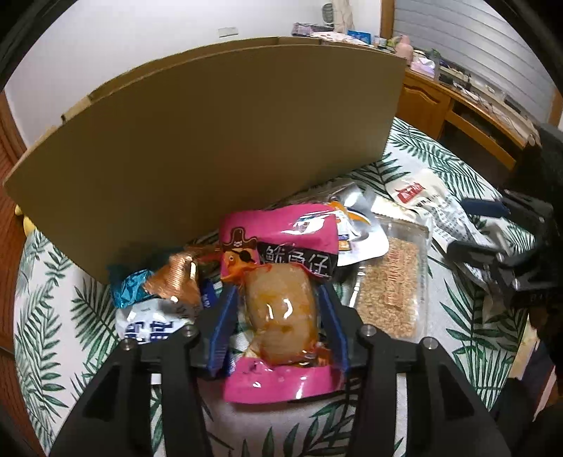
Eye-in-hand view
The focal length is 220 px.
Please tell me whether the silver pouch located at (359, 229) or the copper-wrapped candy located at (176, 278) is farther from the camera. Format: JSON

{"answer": "silver pouch"}

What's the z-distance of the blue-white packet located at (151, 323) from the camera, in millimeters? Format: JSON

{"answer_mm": 106}

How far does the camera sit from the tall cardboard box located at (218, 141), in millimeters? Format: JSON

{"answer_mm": 109}

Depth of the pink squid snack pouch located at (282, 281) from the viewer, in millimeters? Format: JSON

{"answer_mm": 108}

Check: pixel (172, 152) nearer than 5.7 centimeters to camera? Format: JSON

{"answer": false}

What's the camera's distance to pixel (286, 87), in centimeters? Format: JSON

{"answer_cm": 10.1}

